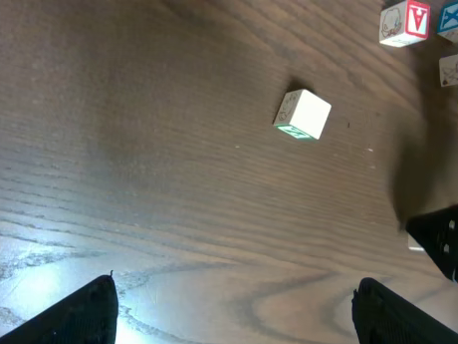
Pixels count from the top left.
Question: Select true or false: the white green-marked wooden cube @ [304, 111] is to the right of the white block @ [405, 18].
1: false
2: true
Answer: 1

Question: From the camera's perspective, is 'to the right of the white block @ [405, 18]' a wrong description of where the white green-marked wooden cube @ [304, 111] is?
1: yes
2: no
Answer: 1

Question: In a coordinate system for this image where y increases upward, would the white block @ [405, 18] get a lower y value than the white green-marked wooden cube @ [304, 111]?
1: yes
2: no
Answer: 2

